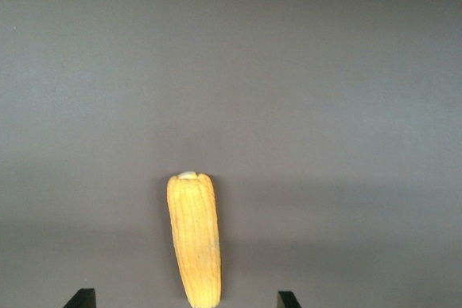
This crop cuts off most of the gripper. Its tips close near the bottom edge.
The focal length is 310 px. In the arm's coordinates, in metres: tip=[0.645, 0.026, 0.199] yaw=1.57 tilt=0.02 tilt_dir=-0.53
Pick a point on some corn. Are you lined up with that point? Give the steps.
Corn: pixel (194, 239)
Where the gripper would land: (199, 223)
Gap right in the picture ~ -0.006 m
Gap up in the picture ~ -0.017 m
Picture right, in the arm's axes = (cos(yaw), sin(yaw)) = (cos(1.57), sin(1.57)) = (0.001, 1.000)
Picture up, in the arm's axes = (-sin(yaw), cos(yaw)) = (-1.000, 0.001)
Move = gap right * picture right + gap up * picture up = -0.006 * (0.001, 1.000) + (-0.017) * (-1.000, 0.001) = (0.017, -0.006) m
Target = tip + move = (0.645, 0.026) + (0.017, -0.006) = (0.662, 0.020) m
Length of the move = sqrt(0.017**2 + (-0.006)**2) = 0.018 m
Lined up (within 0.02 m)? 0.018 < 0.02, so yes
